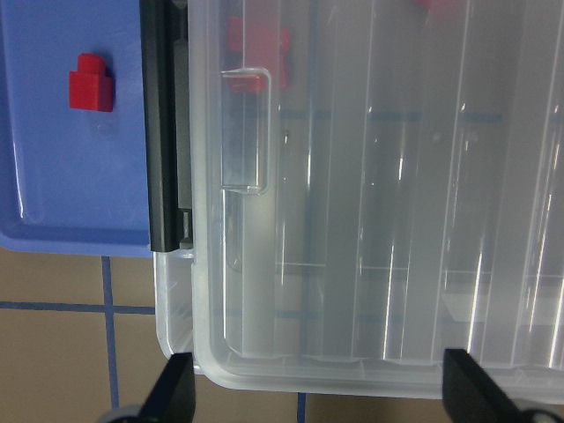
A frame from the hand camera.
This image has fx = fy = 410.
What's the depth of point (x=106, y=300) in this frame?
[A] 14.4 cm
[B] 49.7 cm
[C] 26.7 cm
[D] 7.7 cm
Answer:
[B] 49.7 cm
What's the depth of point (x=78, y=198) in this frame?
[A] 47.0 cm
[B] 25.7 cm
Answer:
[A] 47.0 cm
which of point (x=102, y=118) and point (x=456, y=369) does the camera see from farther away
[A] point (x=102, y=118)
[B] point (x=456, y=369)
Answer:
[A] point (x=102, y=118)
